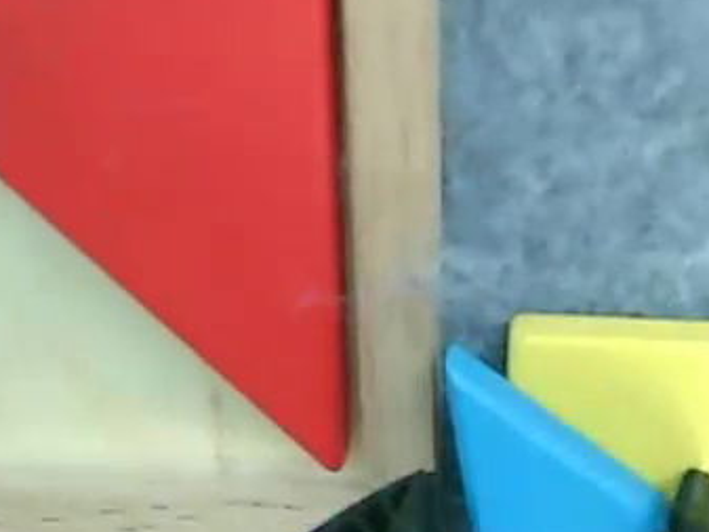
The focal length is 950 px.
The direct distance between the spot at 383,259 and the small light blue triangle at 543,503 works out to 0.036 metres.
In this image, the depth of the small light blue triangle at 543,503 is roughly 0.113 metres.
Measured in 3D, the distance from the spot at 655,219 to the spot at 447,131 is 0.028 metres.
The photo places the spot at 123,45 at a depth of 0.112 metres.
